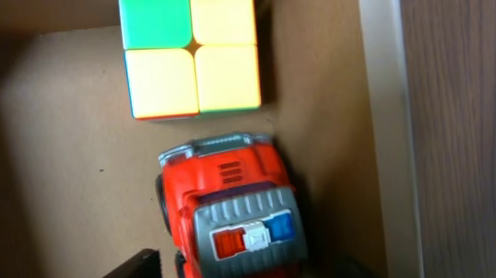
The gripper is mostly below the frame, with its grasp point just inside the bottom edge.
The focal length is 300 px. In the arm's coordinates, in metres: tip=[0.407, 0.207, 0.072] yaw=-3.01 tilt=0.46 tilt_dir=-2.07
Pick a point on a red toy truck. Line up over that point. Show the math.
Red toy truck: at (232, 220)
Going straight down, the gripper lands at: (235, 263)
Gap right in the image ≈ 0.000 m
Gap up in the image ≈ 0.014 m
Image right, in the arm's axes = (cos(yaw), sin(yaw)) = (cos(-3.01), sin(-3.01)) = (-0.991, -0.131)
Image up, in the arm's axes = (-sin(yaw), cos(yaw)) = (0.131, -0.991)
Move = gap right * image right + gap up * image up = 0.000 * (-0.991, -0.131) + 0.014 * (0.131, -0.991) = (0.002, -0.014) m
Goal = tip + move = (0.407, 0.207) + (0.002, -0.014) = (0.409, 0.193) m
Distance to move = sqrt(0.002^2 + (-0.014)^2) = 0.014 m
Lined up before the move (within 0.02 m)? 0.014 < 0.02, so yes
